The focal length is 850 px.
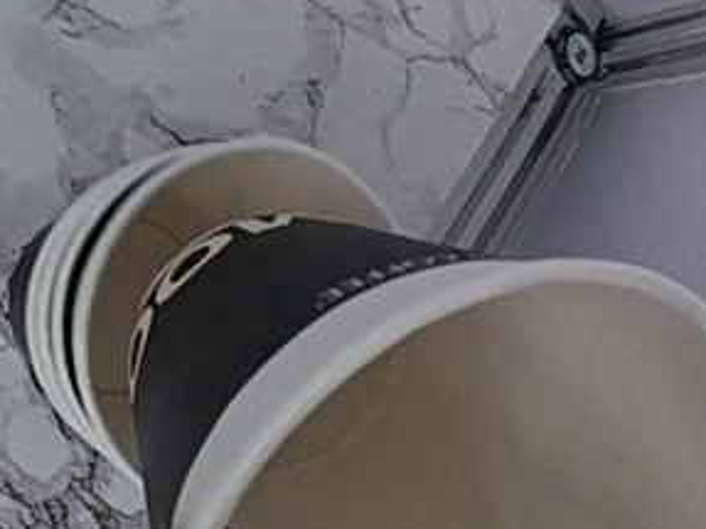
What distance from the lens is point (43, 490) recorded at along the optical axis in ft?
1.049

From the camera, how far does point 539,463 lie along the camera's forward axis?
6.00 inches

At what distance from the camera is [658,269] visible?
1.328ft

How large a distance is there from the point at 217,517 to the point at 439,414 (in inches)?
3.68

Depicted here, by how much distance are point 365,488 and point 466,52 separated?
0.305 metres

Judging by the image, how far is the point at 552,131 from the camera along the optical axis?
0.490 metres

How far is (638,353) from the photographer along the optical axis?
123 millimetres

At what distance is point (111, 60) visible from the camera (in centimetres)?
32.9

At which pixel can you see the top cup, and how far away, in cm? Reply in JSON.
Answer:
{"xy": [436, 419], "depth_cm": 17.2}

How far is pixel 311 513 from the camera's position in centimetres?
17.2

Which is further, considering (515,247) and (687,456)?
(515,247)

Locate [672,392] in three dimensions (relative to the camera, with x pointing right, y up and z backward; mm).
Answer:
(49, -20, -123)

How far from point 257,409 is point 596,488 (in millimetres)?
81

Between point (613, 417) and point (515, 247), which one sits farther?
point (515, 247)

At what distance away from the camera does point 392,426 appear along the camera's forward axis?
179mm

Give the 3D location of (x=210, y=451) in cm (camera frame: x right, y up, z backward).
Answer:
(-1.5, -2.1, -9.1)

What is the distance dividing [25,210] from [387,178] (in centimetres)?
17.2
